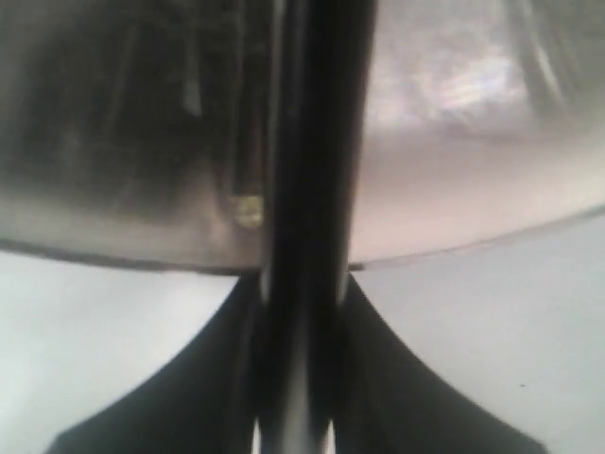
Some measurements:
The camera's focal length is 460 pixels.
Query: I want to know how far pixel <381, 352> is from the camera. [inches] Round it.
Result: I'd say 3 in.
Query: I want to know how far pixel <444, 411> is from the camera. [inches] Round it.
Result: I'd say 3 in.
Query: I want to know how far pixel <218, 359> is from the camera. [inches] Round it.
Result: I'd say 3 in.
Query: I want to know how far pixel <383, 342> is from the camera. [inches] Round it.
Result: I'd say 3 in.
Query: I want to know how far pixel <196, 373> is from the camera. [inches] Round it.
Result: I'd say 3 in.
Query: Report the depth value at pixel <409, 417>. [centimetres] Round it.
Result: I'd estimate 6 cm.
